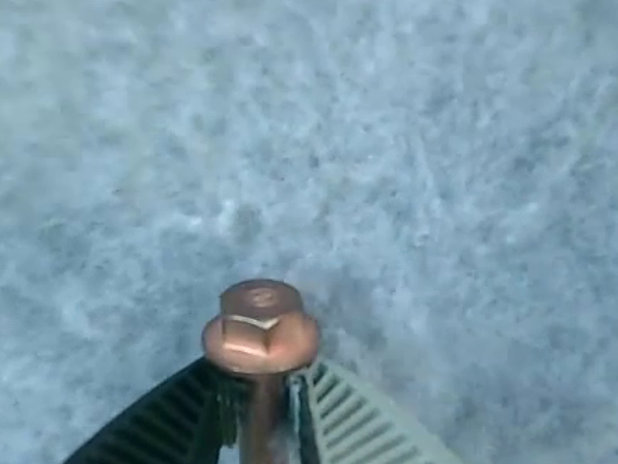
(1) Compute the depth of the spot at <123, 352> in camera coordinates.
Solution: 139 millimetres
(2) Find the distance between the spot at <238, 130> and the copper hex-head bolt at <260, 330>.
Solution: 37 millimetres
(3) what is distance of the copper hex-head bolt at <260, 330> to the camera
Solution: 113 millimetres
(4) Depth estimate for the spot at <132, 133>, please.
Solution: 116 millimetres
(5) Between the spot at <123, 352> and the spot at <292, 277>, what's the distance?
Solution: 43 millimetres
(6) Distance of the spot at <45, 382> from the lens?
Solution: 143 millimetres
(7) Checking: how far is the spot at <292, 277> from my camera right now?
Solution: 129 millimetres
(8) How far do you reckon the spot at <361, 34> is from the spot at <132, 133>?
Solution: 45 millimetres
